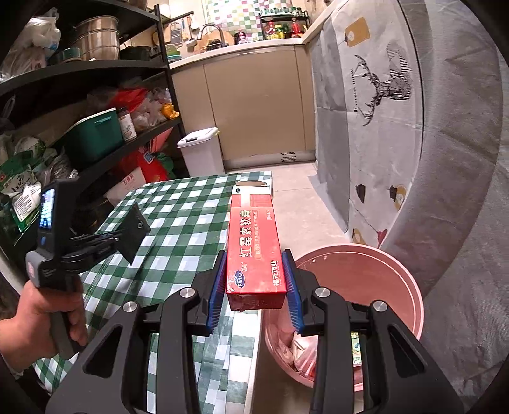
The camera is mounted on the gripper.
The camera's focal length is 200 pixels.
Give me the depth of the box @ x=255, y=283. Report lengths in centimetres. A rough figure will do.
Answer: Around 10 cm
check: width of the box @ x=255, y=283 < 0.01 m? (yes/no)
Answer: No
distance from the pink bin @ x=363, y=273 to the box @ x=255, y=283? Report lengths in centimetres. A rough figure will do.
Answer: Around 31 cm
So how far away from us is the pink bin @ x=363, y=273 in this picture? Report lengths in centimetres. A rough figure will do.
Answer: Around 32 cm
